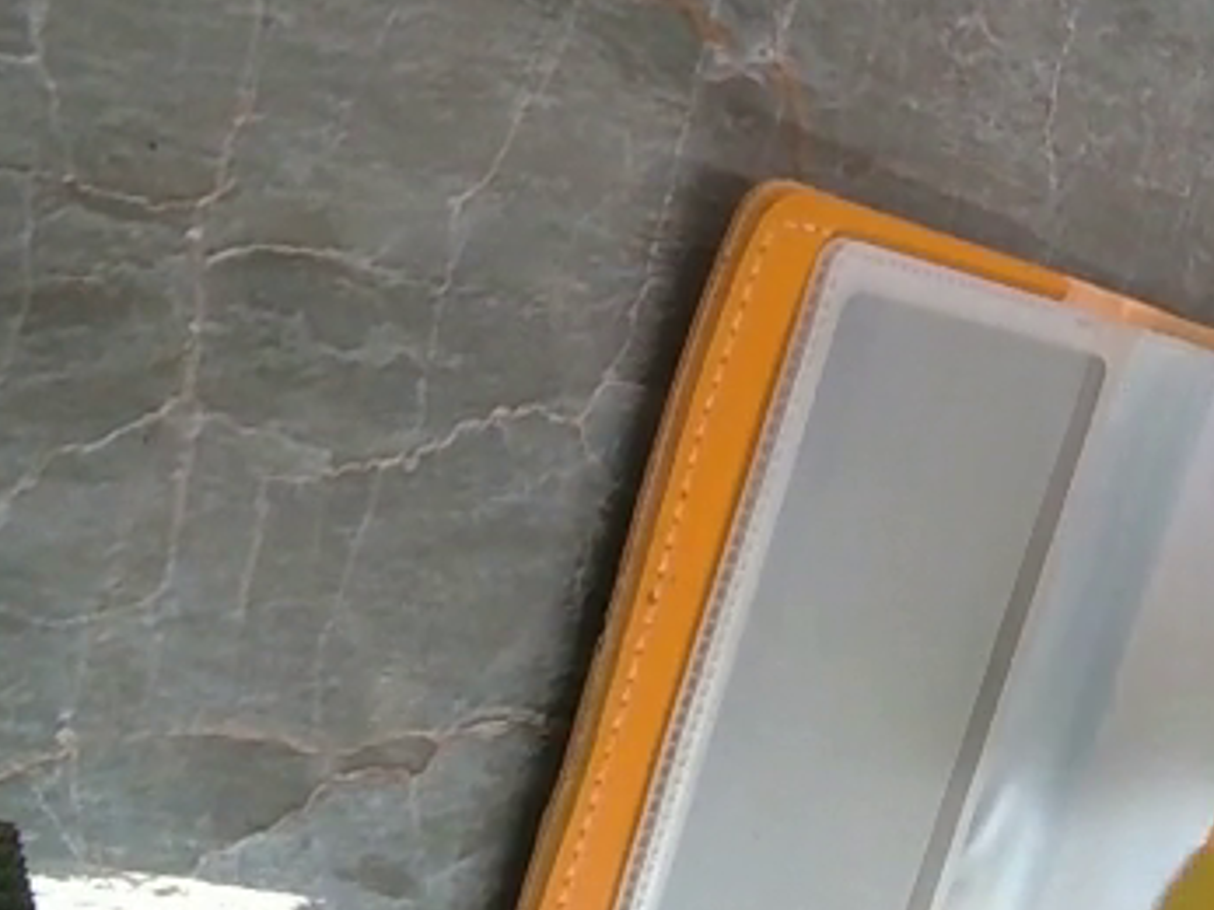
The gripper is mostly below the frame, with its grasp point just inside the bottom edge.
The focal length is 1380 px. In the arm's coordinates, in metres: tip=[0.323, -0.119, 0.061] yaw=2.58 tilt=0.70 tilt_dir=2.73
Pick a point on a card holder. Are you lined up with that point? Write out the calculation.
Card holder: at (988, 551)
Where the gripper would land if it went straight down: (360, 605)
Gap right in the image ≈ 0.078 m
Gap up in the image ≈ -0.016 m, ignoring height (the point only appears above the landing spot because of the viewpoint)
Image right, in the arm's axes = (cos(yaw), sin(yaw)) = (cos(2.58), sin(2.58)) = (-0.846, 0.533)
Image up, in the arm's axes = (-sin(yaw), cos(yaw)) = (-0.533, -0.846)
Move = gap right × image right + gap up × image up = 0.078 × (-0.846, 0.533) + (-0.016) × (-0.533, -0.846) = (-0.057, 0.055) m
Target = tip + move = (0.323, -0.119) + (-0.057, 0.055) = (0.266, -0.064) m
Length of the move = √((-0.057)² + 0.055²) = 0.079 m
Lined up (within 0.02 m)? 0.079 ≥ 0.02, so no
